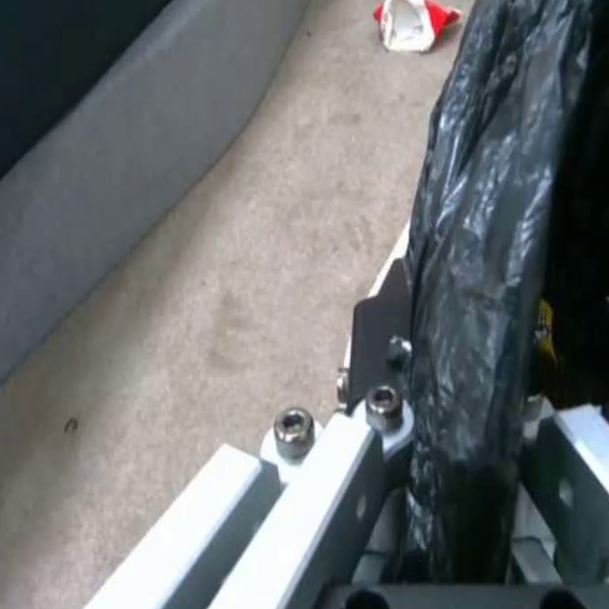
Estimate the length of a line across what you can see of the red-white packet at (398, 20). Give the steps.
Physical size: about 12.1 cm
Edge pixels: (375, 10), (439, 37)
Size in pixels = sqrt((439 - 375)^2 + (37 - 10)^2) = 69 px
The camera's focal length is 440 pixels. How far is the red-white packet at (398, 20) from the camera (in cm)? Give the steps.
Depth = focal length * physical size / size in pixels = 440 * 12.1 / 69 = 77.2 cm
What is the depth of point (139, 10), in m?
0.57
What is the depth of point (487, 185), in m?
0.10
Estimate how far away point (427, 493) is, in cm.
9.9
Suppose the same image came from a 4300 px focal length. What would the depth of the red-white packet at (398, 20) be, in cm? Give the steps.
Depth = focal length * physical size / size in pixels = 4300 * 12.1 / 69 = 754.1 cm
